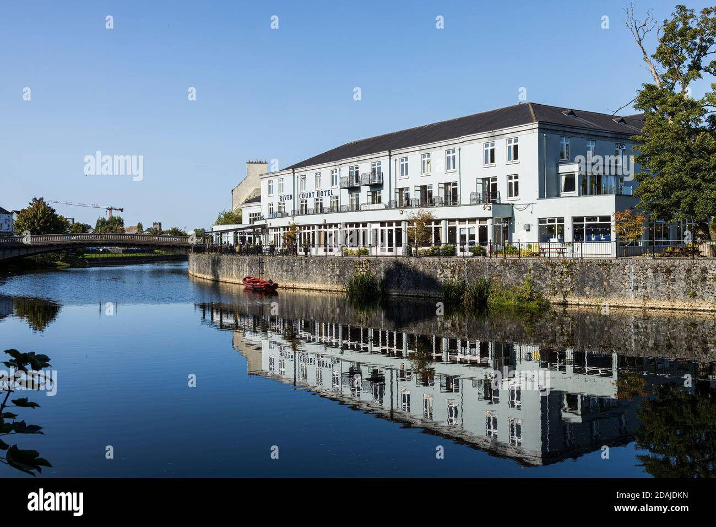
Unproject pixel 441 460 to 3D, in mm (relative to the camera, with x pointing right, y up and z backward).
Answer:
(1469, -3466, -11266)

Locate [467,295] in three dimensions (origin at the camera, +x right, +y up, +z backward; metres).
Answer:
(6.31, -1.82, -36.75)

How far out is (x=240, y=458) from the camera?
37.3ft

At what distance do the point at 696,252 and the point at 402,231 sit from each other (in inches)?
950

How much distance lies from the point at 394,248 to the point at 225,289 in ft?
50.9

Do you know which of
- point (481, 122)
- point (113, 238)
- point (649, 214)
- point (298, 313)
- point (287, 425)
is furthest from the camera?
point (113, 238)

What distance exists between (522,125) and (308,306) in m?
20.0

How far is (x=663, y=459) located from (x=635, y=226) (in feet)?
92.7

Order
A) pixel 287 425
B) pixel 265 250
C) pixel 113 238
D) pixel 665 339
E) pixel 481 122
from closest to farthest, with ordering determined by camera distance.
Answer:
pixel 287 425
pixel 665 339
pixel 481 122
pixel 265 250
pixel 113 238

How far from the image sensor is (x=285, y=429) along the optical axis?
13281 mm

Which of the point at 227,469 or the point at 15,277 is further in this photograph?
the point at 15,277

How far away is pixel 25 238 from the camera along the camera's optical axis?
2854 inches

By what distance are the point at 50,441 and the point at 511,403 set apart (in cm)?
994

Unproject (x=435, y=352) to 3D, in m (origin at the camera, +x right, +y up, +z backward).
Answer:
(2.73, -3.11, -22.39)

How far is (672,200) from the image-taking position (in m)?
34.1

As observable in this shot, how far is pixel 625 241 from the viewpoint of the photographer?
36.8 m

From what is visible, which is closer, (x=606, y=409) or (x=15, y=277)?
(x=606, y=409)

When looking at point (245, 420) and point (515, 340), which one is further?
point (515, 340)

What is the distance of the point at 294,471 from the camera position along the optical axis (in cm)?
1070

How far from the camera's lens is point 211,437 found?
12.6 m

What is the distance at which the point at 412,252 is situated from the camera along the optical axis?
47281 mm

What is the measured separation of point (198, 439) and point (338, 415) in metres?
3.28

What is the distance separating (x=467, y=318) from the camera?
31.2 meters
